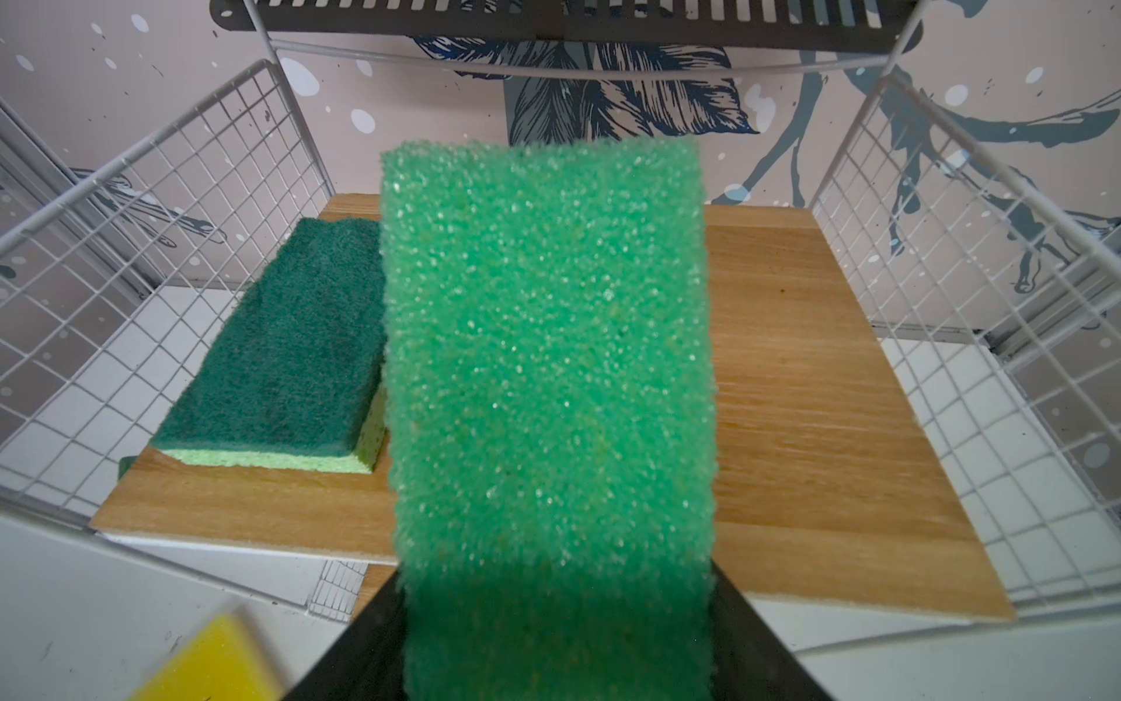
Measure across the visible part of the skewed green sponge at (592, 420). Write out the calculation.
Physical size ≈ 6.4 cm
Opposite edges: (388, 425), (714, 418)
Size in pixels = √((714 − 388)² + (425 − 418)²) = 326 px
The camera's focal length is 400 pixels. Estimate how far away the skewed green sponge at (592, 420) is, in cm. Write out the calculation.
Distance = focal length × physical size ÷ size in pixels = 400 × 6.4 ÷ 326 = 7.9 cm
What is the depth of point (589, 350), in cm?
7.7
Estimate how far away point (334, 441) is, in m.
0.126
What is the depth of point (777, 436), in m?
0.146
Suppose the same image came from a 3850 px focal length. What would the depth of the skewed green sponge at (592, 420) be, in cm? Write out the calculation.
Distance = focal length × physical size ÷ size in pixels = 3850 × 6.4 ÷ 326 = 75.6 cm
